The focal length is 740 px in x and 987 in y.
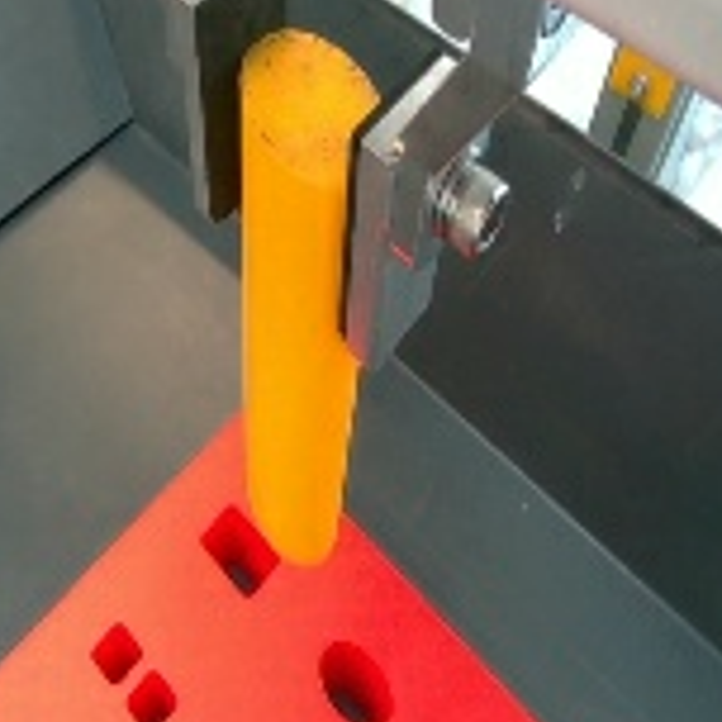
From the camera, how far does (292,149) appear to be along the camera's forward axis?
0.426 feet

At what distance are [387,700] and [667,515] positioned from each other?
181mm

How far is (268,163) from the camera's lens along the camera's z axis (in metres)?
0.131

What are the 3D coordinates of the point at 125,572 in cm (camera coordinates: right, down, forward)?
(-11.5, 7.8, 34.9)

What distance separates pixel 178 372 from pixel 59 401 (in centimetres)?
7.6

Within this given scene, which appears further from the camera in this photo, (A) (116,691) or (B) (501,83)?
(A) (116,691)

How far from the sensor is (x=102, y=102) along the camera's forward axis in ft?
1.839

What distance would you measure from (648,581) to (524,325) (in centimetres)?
13.1

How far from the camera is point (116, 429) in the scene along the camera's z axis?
1.455 feet

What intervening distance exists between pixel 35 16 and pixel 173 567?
0.351 meters

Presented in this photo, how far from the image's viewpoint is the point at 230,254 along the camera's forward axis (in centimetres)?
52.3

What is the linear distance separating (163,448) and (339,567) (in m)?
0.137

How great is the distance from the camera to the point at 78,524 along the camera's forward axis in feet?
1.346

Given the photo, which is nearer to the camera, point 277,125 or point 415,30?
point 277,125

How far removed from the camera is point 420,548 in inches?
17.10

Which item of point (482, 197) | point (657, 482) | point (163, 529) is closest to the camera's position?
point (482, 197)

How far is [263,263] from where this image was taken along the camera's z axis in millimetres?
142

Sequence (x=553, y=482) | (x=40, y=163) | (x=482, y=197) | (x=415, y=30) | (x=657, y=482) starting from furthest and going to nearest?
1. (x=40, y=163)
2. (x=553, y=482)
3. (x=657, y=482)
4. (x=415, y=30)
5. (x=482, y=197)

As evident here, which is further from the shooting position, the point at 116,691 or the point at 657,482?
the point at 657,482

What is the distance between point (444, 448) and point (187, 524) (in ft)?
0.572

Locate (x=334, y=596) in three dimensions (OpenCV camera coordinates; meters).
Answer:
(-0.013, 0.086, 0.360)

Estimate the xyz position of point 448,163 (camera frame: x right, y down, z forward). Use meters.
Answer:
(0.013, -0.022, 0.114)

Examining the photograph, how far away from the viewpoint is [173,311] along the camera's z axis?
0.493 metres
